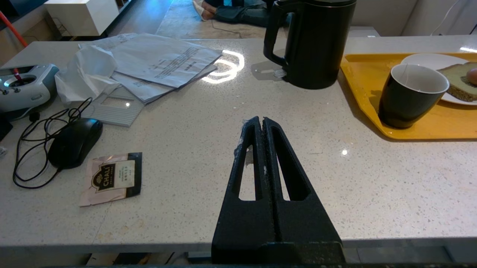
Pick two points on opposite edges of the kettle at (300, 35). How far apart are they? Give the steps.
Physical size ≈ 16.9 cm
Edge pixels: (266, 27), (344, 47)
Size in the image = √((344 - 266)² + (47 - 27)²) = 81 px
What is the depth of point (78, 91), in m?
0.529
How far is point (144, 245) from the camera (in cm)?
33.6
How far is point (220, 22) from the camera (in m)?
2.773
